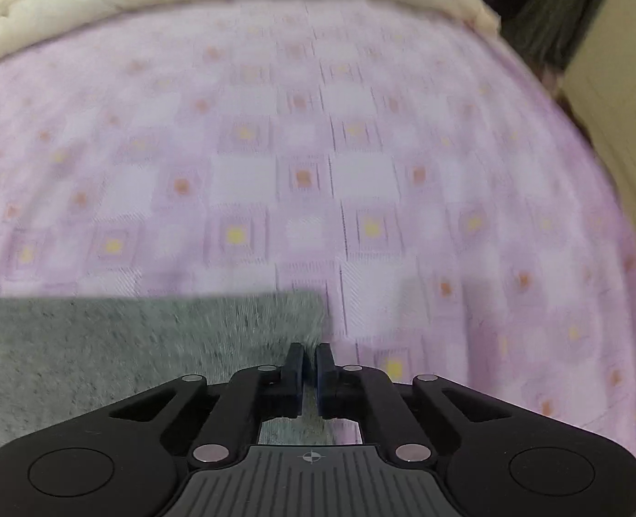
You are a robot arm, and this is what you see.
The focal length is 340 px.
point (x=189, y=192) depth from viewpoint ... 19.5 cm
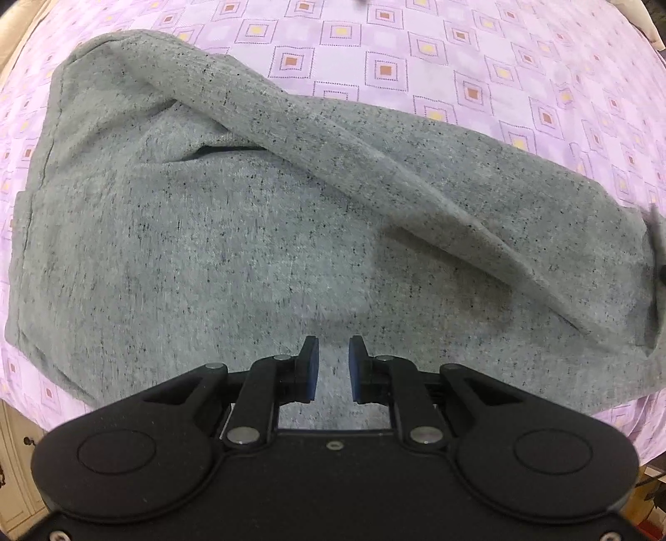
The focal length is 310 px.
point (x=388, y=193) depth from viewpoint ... 16.9 cm
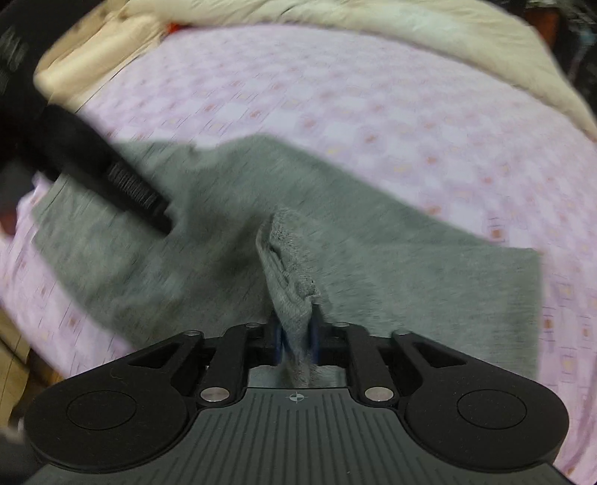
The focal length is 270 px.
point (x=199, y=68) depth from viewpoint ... 41.9 cm
